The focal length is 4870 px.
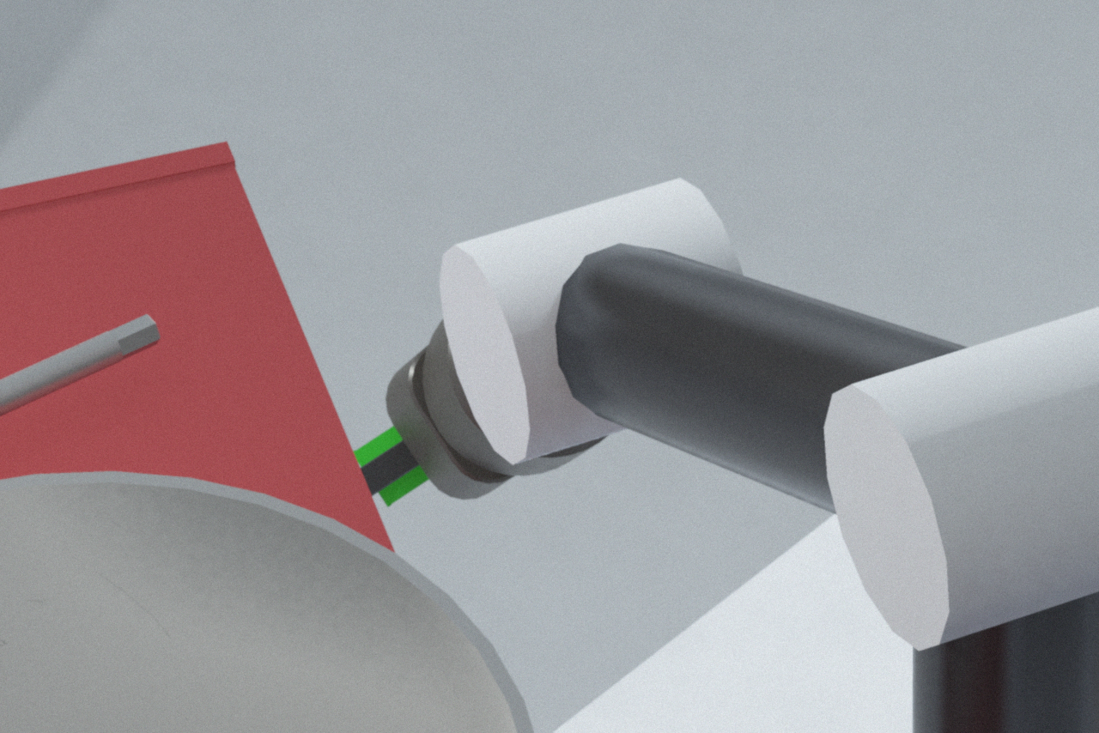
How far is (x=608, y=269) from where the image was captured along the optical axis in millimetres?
1459

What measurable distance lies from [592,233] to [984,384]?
290mm

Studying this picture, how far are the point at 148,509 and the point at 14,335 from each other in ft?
0.57

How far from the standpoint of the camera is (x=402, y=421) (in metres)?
1.64

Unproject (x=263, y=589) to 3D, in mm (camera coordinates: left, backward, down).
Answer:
(55, -930, 43)

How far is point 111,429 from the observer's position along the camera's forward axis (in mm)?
1065

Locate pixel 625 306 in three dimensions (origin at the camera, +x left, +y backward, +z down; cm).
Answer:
(-2.2, -142.8, -1.7)

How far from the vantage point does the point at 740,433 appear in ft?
4.41

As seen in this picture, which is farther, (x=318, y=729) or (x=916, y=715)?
(x=916, y=715)

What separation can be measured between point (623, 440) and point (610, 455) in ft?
0.05

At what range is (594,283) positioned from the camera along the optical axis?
1458mm

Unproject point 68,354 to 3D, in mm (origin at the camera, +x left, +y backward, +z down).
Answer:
(105, -1058, -3)

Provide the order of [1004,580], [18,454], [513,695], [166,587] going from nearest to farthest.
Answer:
1. [513,695]
2. [166,587]
3. [18,454]
4. [1004,580]

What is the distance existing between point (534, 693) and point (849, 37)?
63.7 centimetres

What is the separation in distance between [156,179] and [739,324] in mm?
280

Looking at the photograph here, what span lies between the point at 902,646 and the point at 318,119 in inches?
55.52

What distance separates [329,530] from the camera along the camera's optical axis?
910 millimetres

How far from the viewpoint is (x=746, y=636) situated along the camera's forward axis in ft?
6.21

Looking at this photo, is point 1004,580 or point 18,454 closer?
point 18,454

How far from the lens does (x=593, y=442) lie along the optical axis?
5.177ft

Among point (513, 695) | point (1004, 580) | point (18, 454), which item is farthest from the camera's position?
point (1004, 580)

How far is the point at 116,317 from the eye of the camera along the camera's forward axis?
3.580 ft

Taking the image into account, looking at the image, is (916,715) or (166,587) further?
(916,715)
